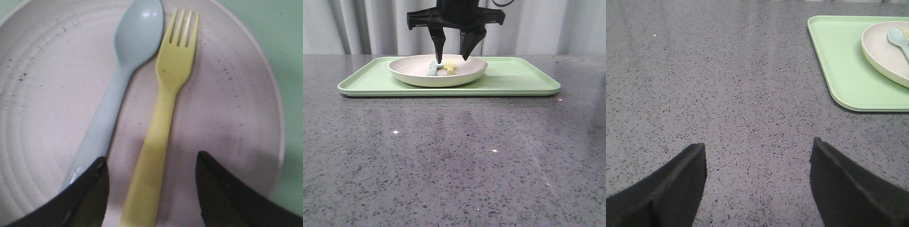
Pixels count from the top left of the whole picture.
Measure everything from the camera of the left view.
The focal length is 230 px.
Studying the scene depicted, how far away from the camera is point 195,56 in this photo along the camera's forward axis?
0.576 feet

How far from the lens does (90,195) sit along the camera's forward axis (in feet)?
0.273

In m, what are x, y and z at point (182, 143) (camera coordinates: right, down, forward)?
(0.023, 0.025, 0.168)

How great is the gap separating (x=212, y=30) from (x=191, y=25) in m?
0.016

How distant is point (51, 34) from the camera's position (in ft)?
0.547

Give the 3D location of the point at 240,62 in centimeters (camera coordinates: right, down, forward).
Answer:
(6.4, -3.2, 16.5)

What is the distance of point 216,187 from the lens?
8.5cm

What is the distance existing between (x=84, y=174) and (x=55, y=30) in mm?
117

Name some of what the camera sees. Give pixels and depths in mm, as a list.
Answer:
- fork (175,76): 163 mm
- spoon (137,33): 166 mm
- plate (48,94): 168 mm

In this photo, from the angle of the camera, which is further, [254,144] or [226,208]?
[254,144]

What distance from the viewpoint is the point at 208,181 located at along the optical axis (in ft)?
0.308

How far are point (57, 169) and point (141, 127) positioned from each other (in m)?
0.065

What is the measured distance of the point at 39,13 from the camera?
15.8cm

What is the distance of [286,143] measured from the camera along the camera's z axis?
0.561ft

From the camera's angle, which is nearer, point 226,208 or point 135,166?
point 226,208

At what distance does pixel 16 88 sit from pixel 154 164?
0.363 feet

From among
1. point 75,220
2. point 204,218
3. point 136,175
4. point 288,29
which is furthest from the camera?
point 288,29

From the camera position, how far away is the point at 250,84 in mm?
163
